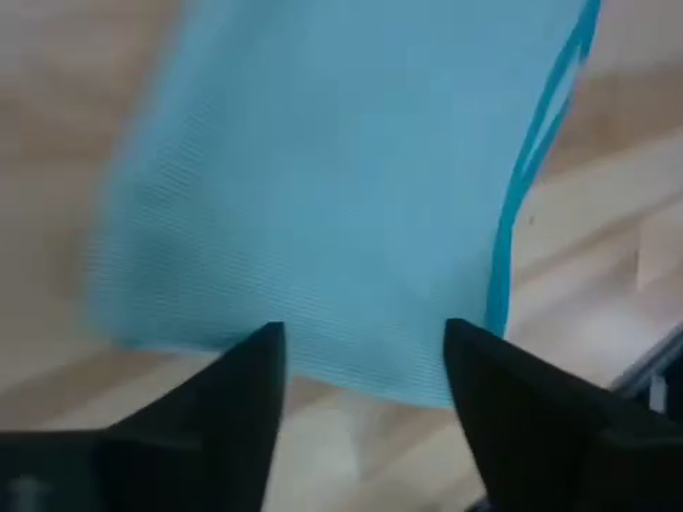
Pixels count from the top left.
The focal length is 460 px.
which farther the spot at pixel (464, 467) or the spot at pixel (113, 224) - The spot at pixel (464, 467)
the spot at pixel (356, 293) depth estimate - 14.4cm
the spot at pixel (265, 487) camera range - 8.5cm
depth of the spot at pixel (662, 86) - 25.0cm
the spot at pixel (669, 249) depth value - 29.2cm
